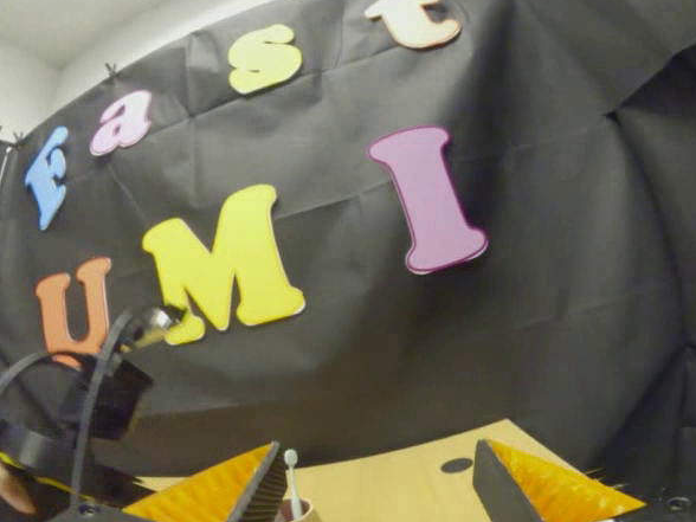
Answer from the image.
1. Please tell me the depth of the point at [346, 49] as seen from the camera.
~864mm
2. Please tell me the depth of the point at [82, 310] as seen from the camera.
~831mm
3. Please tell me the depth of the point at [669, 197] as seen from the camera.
~480mm
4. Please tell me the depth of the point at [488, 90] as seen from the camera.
~693mm
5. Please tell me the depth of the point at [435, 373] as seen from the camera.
~660mm
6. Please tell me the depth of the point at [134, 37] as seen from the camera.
~1188mm
